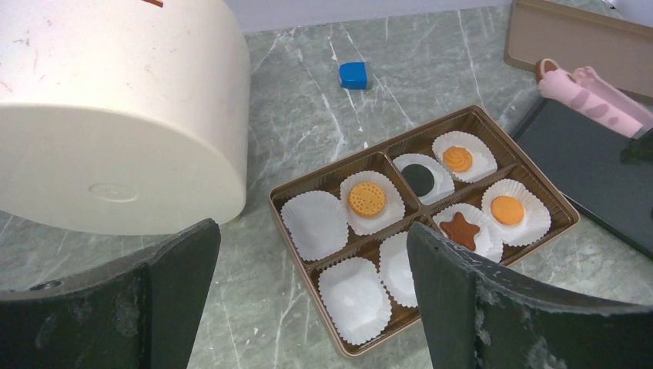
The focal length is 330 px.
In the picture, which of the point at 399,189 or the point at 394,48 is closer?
the point at 399,189

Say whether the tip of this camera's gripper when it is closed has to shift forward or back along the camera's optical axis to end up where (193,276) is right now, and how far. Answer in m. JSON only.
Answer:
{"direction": "back", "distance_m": 0.030}

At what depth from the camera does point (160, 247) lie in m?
0.11

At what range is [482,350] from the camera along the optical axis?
0.08 meters

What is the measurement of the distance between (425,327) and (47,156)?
27.4 cm

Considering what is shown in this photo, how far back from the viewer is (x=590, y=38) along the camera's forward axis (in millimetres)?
625

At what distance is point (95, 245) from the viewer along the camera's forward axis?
40.0 centimetres

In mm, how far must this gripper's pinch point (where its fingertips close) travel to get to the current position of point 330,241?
260

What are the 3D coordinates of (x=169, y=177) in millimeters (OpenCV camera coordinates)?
(-132, -7, 280)

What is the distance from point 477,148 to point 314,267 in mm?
293

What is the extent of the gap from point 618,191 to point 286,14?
59.0 centimetres

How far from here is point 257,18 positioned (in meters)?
0.58

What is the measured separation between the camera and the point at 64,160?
24.3cm

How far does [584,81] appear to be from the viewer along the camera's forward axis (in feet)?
1.05

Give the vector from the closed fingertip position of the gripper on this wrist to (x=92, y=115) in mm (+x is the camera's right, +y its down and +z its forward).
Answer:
(-140, -62, 56)

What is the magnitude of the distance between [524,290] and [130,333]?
94 mm

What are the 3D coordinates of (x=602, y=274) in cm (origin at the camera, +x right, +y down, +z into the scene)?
(34.8, 11.1, 41.3)

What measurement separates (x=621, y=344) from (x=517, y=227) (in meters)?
0.44

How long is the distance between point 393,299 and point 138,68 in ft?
1.07

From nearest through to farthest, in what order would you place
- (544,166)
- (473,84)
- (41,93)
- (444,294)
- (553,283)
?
1. (444,294)
2. (41,93)
3. (553,283)
4. (544,166)
5. (473,84)

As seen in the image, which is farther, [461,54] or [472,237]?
[461,54]

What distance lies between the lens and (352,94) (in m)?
0.53

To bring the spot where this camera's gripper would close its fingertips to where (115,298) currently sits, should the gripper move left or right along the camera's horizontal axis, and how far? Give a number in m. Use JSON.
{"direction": "left", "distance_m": 0.042}

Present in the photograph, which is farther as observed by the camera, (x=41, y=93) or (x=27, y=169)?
(x=27, y=169)

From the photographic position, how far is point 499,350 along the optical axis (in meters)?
0.07

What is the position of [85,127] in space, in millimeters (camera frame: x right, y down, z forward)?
(-156, -39, 214)

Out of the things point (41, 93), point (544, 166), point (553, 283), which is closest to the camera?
point (41, 93)
